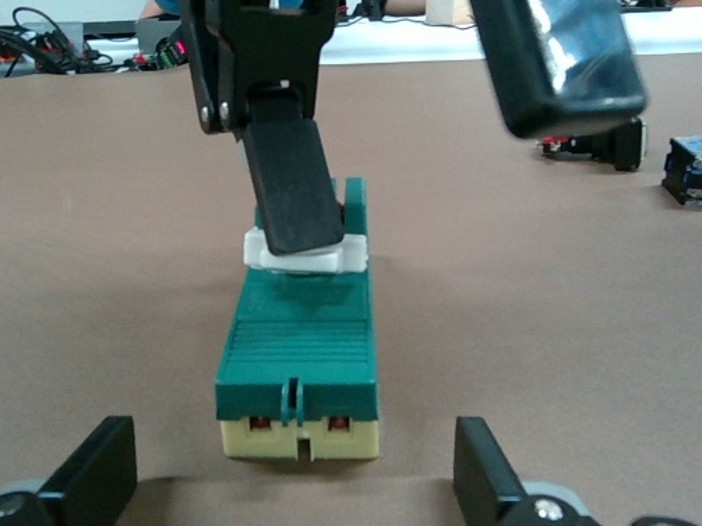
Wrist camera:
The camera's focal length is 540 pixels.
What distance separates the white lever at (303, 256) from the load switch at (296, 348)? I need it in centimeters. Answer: 2.9 cm.
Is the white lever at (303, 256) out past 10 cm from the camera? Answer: Yes.
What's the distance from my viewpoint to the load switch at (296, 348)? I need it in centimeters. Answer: 15.4 cm.
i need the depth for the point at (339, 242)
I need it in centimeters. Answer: 16.6 cm.
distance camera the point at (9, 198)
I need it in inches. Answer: 12.8 in.
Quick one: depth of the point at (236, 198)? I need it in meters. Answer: 0.322 m.
